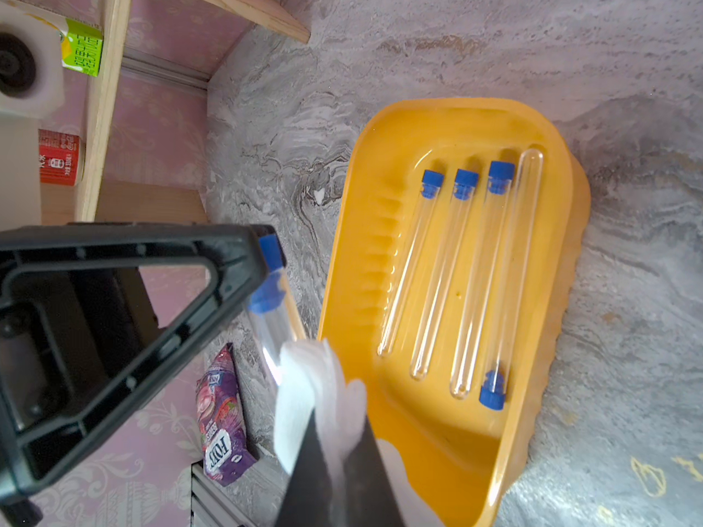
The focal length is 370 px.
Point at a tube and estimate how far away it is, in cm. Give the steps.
Location: (465, 183)
Edges: (414, 378), (468, 171)
Span in pixels = √((468 - 414)² + (378 - 171)²) = 214 px
Physical span ≈ 15.9 cm
Depth = focal length · physical span / span in pixels = 370 · 15.9 / 214 = 27.5 cm
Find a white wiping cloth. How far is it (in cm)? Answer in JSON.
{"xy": [315, 390], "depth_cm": 8.5}
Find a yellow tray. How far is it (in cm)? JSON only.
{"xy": [461, 445], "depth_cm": 26.8}
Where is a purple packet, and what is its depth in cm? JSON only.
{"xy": [228, 459], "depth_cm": 52.5}
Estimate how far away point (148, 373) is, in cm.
10.4
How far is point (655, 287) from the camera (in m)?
0.20
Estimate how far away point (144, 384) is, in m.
0.10
